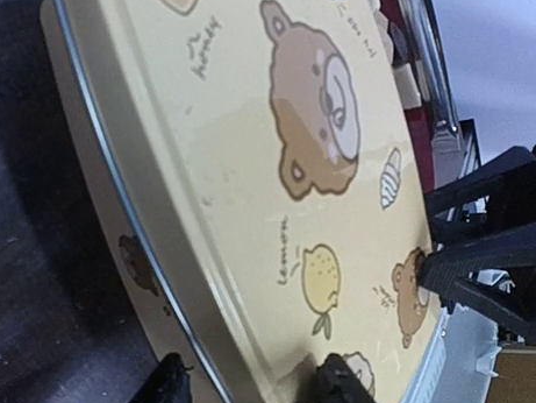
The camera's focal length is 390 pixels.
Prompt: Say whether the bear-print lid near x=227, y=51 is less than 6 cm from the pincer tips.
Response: no

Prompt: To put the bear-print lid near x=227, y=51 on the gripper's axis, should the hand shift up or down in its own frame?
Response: up

